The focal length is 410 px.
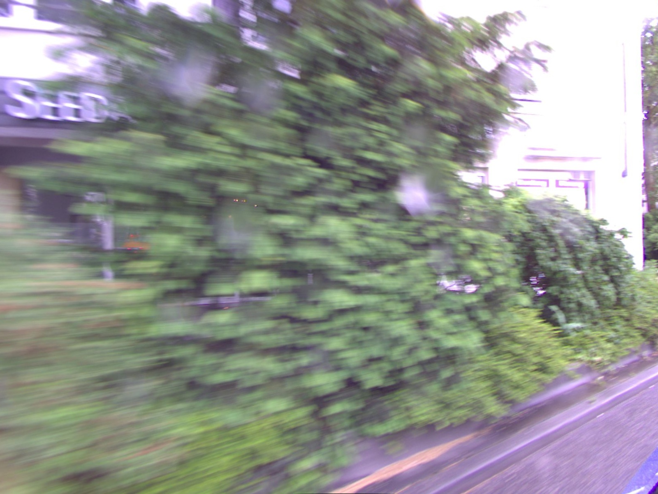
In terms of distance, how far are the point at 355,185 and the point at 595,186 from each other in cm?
1039

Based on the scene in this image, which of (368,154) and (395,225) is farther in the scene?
(395,225)

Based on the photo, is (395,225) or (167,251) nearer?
(167,251)

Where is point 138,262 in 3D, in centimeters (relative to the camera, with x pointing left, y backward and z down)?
(93, -204, 7)

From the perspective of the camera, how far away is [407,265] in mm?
2610

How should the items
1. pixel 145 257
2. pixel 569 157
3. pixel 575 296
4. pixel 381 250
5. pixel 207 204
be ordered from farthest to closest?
pixel 569 157 > pixel 575 296 > pixel 381 250 > pixel 207 204 > pixel 145 257

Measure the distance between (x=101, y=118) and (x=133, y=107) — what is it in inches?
33.7

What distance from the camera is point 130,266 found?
2.07 m

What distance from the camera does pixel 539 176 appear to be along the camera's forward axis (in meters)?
10.7

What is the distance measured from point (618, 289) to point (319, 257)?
14.7 ft

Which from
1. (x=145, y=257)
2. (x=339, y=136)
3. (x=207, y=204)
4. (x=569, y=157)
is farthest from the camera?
(x=569, y=157)

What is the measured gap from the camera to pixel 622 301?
530 cm

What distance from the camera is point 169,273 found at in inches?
85.0

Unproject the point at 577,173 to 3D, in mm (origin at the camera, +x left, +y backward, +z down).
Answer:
(-6473, -10357, -1852)

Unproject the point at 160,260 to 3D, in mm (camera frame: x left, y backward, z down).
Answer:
(852, -2102, 65)

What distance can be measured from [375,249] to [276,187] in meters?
0.74

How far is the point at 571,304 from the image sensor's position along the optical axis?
4.73m

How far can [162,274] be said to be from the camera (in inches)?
82.3

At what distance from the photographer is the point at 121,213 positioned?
2.00m

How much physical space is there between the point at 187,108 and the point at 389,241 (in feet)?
4.60

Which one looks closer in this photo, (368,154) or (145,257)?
(145,257)

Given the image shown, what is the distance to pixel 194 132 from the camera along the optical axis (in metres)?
2.27

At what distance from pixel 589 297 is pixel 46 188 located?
517 cm
